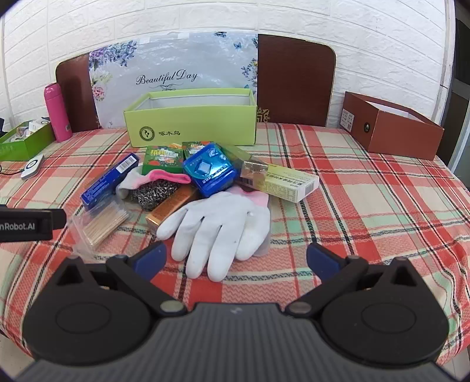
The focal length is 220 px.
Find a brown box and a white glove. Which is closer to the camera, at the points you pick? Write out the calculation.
Brown box: at (394, 126), depth ≈ 40.5 cm
White glove: at (223, 229), depth ≈ 23.4 cm
Comparison: 23.4 < 40.5
Closer to the camera: white glove
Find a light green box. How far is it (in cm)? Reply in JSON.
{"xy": [191, 129], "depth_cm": 42.9}
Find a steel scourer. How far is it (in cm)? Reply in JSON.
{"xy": [154, 191], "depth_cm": 27.6}
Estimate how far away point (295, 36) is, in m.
0.456
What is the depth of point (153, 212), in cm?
25.6
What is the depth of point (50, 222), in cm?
13.1
